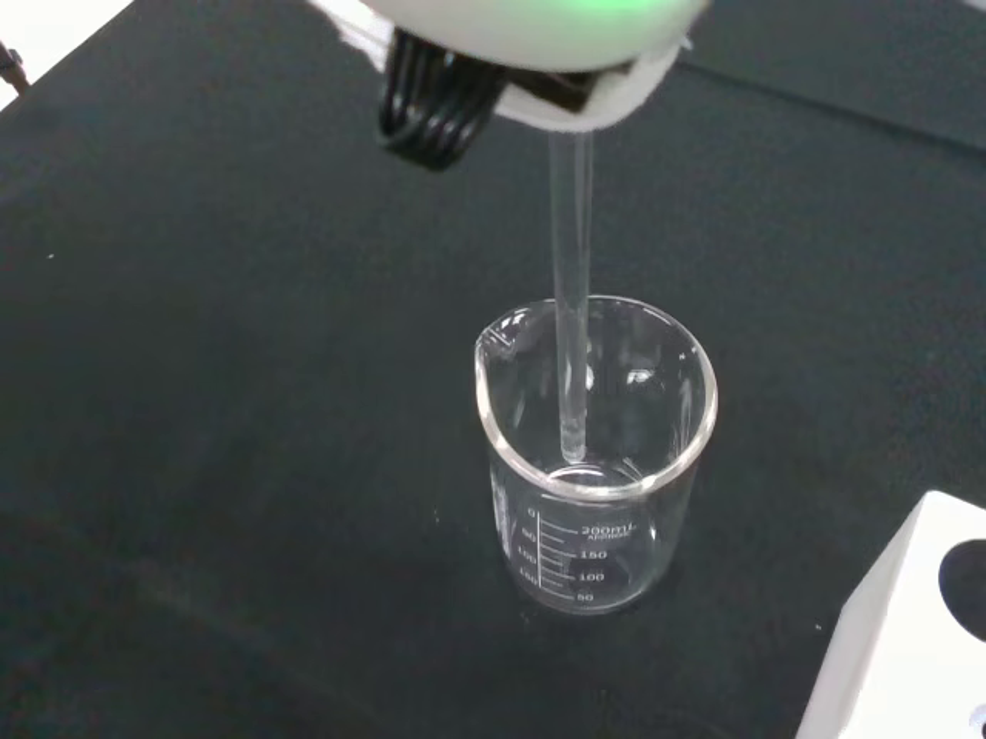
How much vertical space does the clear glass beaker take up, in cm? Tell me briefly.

It stands 9.8cm high.

